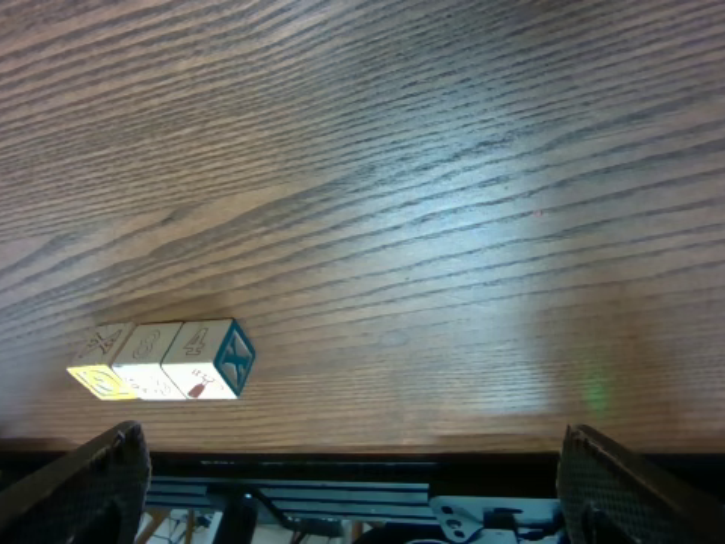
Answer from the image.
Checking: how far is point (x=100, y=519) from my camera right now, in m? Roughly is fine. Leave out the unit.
0.08
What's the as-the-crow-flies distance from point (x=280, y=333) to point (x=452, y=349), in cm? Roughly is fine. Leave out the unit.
9
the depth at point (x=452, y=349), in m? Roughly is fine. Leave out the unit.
0.24
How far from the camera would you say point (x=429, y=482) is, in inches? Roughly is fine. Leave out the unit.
12
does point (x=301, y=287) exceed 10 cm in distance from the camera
Yes
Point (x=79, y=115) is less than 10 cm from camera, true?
No
